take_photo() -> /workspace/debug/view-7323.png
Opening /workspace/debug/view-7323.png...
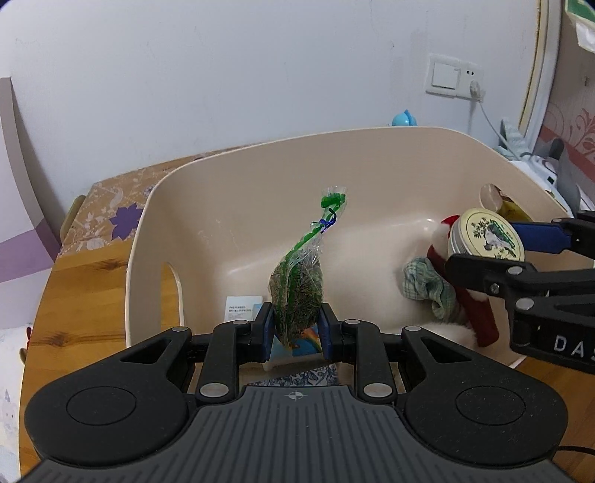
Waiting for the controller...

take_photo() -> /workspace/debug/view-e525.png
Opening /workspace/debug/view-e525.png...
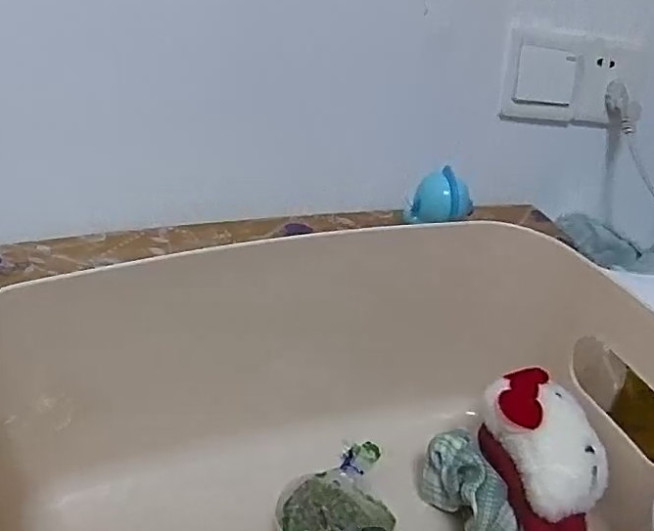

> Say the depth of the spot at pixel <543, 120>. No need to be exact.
From the lens, the spot at pixel <543, 120> is about 68 centimeters away.
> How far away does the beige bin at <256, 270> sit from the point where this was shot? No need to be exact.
The distance from the camera to the beige bin at <256, 270> is 33 centimeters.
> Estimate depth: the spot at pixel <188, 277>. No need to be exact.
The depth at the spot at pixel <188, 277> is 31 centimeters.
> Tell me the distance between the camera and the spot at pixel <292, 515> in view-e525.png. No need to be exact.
The spot at pixel <292, 515> in view-e525.png has a depth from the camera of 31 centimeters.
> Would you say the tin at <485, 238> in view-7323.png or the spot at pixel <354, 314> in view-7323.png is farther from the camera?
Of the tin at <485, 238> in view-7323.png and the spot at pixel <354, 314> in view-7323.png, the camera is farther from the spot at pixel <354, 314> in view-7323.png.
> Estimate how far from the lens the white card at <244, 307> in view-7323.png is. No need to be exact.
The white card at <244, 307> in view-7323.png lies at roughly 22 centimeters from the camera.
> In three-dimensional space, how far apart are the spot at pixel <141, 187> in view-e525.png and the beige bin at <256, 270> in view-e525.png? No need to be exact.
Straight-line distance, the spot at pixel <141, 187> in view-e525.png to the beige bin at <256, 270> in view-e525.png: 27 centimeters.
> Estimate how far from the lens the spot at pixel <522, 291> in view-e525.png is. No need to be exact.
Measured from the camera, the spot at pixel <522, 291> in view-e525.png is 38 centimeters away.
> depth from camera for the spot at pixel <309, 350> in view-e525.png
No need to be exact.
The spot at pixel <309, 350> in view-e525.png is at a depth of 36 centimeters.
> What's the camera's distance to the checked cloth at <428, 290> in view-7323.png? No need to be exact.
The camera sees the checked cloth at <428, 290> in view-7323.png at a depth of 20 centimeters.
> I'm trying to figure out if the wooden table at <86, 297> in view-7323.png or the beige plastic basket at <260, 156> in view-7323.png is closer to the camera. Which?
Of the beige plastic basket at <260, 156> in view-7323.png and the wooden table at <86, 297> in view-7323.png, the one nearer the lens is the beige plastic basket.
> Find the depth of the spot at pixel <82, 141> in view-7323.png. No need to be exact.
By my estimate, the spot at pixel <82, 141> in view-7323.png is 36 centimeters from the camera.
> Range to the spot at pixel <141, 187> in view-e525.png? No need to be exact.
Measured from the camera, the spot at pixel <141, 187> in view-e525.png is 57 centimeters away.
